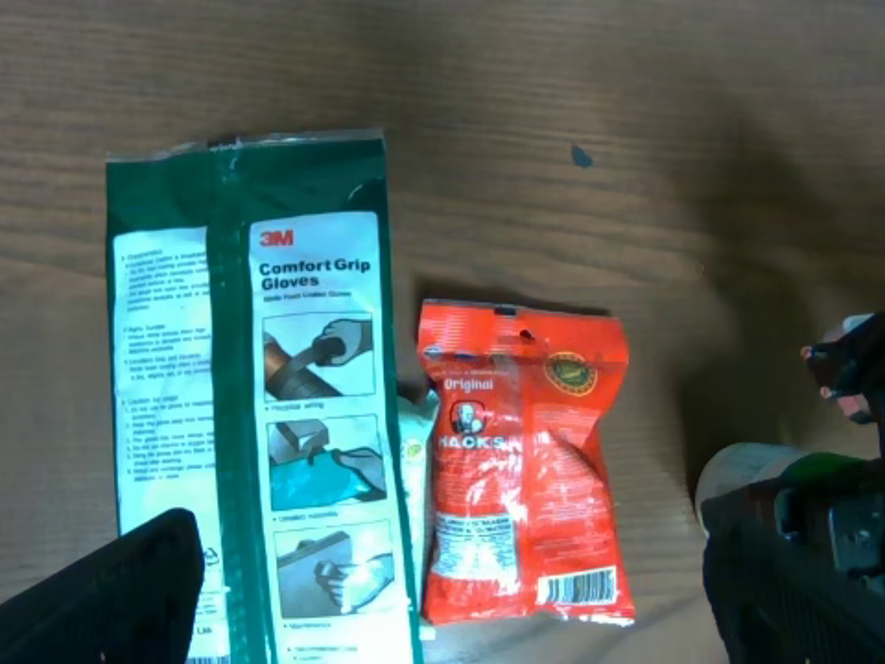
Could you tell me how far to the left or right the red snack bag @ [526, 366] is from the fingers? Report lengths in mm.
Answer:
right 38 millimetres
Could you tell me how far to the left or right the green packet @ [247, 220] is from the fingers? Report lengths in mm.
Answer:
left 96 millimetres
What's the along-axis gap between the gripper tips and the red snack bag? Report lengths in mm.
Answer:
~193 millimetres
